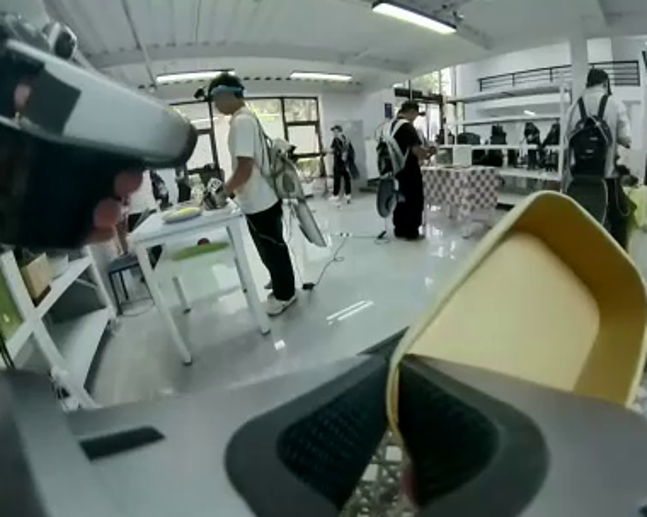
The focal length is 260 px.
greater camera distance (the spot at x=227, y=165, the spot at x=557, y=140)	the spot at x=227, y=165
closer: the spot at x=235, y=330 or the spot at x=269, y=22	the spot at x=235, y=330
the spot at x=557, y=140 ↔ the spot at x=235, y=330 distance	4.01 meters
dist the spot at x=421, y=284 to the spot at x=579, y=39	4.01 meters
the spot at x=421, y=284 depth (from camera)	1.88 meters
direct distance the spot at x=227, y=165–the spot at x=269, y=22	3.37 meters
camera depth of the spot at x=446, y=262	2.11 meters
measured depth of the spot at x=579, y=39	1.54 meters
